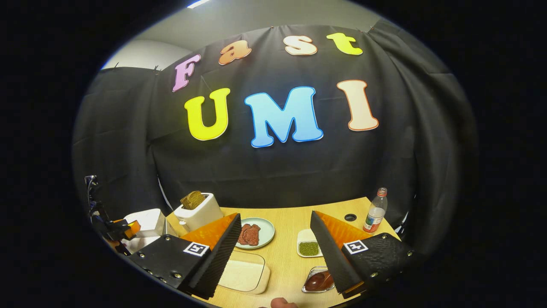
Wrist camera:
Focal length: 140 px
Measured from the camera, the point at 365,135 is fifty-six centimetres away.
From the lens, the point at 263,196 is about seventy centimetres away.
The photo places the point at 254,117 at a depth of sixty-four centimetres.
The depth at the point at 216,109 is sixty-six centimetres.
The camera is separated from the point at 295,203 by sixty-eight centimetres.
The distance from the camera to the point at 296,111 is sixty-one centimetres.
